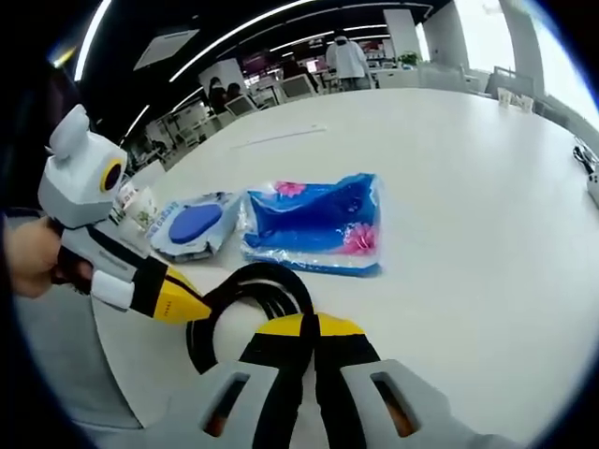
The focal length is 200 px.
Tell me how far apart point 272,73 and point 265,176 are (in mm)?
3484

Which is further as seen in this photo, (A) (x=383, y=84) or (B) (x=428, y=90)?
(A) (x=383, y=84)

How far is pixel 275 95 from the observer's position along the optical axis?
2.954m

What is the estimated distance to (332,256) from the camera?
15.3cm

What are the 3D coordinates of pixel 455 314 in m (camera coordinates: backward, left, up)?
(-0.094, -0.097, -0.057)

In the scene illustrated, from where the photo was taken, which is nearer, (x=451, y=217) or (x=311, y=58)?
(x=451, y=217)

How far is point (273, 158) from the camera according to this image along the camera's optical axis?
1.133 feet

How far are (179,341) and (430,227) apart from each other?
24.9 cm

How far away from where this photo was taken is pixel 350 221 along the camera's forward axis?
16.7 cm

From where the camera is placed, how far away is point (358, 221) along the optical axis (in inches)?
6.44

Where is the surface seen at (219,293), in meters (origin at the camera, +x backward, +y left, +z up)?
(-0.152, 0.076, -0.057)

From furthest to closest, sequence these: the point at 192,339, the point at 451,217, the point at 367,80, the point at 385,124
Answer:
the point at 367,80
the point at 385,124
the point at 451,217
the point at 192,339

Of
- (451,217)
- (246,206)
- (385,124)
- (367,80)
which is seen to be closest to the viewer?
(451,217)

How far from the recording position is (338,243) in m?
0.160

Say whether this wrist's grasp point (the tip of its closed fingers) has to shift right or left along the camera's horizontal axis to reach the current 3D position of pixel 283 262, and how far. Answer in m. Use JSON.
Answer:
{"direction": "left", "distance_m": 0.032}

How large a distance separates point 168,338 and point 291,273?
146 millimetres

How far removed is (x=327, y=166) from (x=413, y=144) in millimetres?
143

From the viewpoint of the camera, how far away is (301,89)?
2.038 metres

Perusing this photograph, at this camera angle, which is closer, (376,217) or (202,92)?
(376,217)

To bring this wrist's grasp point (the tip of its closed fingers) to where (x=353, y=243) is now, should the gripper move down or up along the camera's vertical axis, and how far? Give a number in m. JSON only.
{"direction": "up", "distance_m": 0.043}

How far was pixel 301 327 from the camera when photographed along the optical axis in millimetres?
92

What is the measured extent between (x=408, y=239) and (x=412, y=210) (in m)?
0.037

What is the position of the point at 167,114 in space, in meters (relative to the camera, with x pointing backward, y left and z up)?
(-3.834, 3.976, 3.198)

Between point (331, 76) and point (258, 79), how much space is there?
1.270 meters

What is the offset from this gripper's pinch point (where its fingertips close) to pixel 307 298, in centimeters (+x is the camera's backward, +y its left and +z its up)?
(0.0, 1.2, 0.7)

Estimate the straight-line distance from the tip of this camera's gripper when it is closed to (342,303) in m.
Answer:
0.013

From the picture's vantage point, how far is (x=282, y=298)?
138mm
